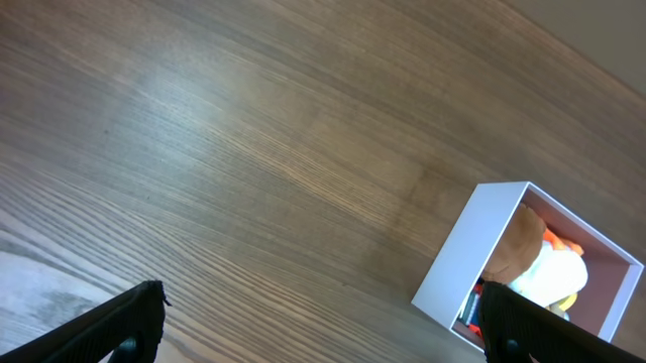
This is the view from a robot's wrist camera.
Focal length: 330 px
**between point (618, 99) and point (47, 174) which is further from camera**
Point (618, 99)

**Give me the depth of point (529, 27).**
Approx. 48.6 centimetres

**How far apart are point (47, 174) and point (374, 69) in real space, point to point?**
Approx. 41.3 centimetres

